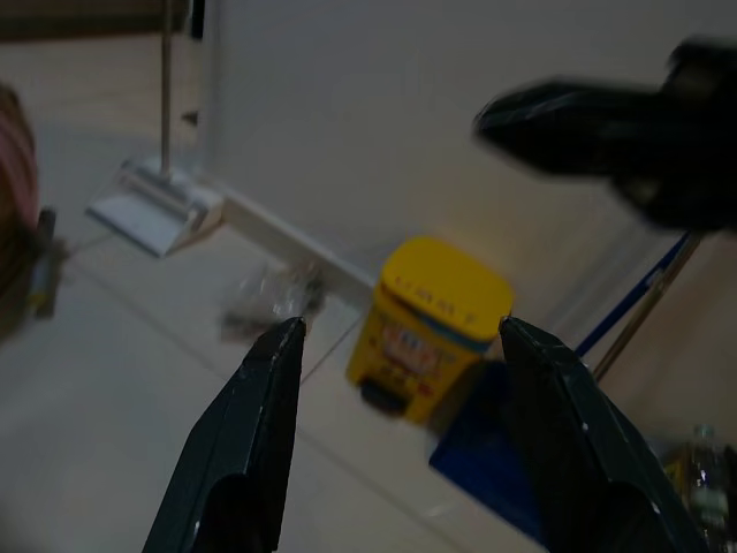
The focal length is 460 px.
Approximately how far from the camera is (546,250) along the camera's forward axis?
0.836 metres

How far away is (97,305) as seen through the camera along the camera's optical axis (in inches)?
33.86

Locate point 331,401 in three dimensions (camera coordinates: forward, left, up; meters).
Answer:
(0.879, 0.067, -0.235)

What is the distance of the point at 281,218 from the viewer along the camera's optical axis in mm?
1063

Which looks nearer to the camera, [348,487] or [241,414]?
[241,414]

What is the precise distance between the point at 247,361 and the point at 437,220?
837 millimetres

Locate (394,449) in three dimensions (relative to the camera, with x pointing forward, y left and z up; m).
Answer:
(0.850, -0.052, -0.317)

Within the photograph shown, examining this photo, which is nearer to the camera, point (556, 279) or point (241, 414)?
point (241, 414)

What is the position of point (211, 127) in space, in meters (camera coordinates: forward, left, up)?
(1.022, 0.344, 0.335)

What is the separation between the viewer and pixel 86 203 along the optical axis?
3.397ft

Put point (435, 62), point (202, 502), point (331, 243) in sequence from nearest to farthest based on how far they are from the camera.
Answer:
1. point (202, 502)
2. point (435, 62)
3. point (331, 243)

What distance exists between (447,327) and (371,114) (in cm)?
41.7

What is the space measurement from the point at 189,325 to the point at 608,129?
87.5 centimetres

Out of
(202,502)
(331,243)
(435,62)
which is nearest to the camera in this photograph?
(202,502)

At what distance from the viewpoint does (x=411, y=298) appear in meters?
0.755

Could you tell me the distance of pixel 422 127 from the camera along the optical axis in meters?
0.829

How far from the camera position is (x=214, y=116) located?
1.004 metres

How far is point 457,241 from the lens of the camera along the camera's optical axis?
2.961ft

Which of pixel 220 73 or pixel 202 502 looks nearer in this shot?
pixel 202 502

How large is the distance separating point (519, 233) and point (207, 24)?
73.5 centimetres

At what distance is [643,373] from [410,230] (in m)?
0.514

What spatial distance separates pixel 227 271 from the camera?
1.028 metres

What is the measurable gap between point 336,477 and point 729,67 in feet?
2.541
